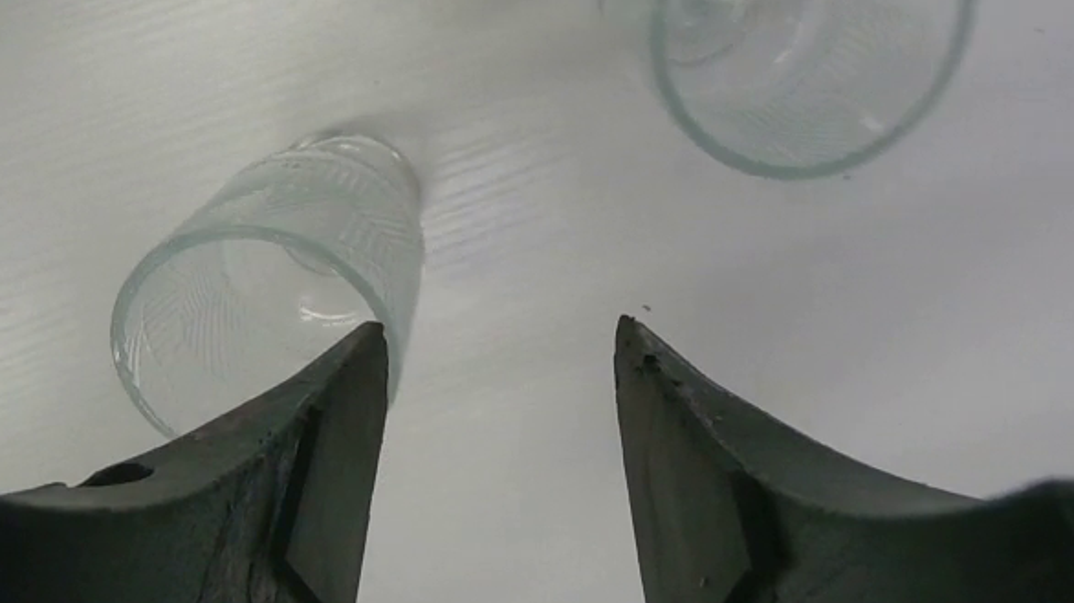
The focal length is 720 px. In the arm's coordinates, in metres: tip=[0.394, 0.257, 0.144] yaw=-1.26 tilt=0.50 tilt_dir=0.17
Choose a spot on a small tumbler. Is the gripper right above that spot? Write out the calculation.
Small tumbler: at (790, 0)
Where the gripper would land: (480, 164)
Offset right in the picture ≈ 0.109 m
Offset up in the picture ≈ 0.061 m
Picture right, in the arm's axes = (cos(yaw), sin(yaw)) = (cos(-1.26), sin(-1.26)) = (0.306, -0.952)
Picture up, in the arm's axes = (-sin(yaw), cos(yaw)) = (0.952, 0.306)
Move = offset right * picture right + offset up * picture up = 0.109 * (0.306, -0.952) + 0.061 * (0.952, 0.306) = (0.091, -0.085) m
New position = tip + move = (0.394, 0.257) + (0.091, -0.085) = (0.485, 0.172) m
Length of the move = sqrt(0.091^2 + (-0.085)^2) = 0.125 m
Lined up (within 0.02 m)? 0.125 >= 0.02, so no
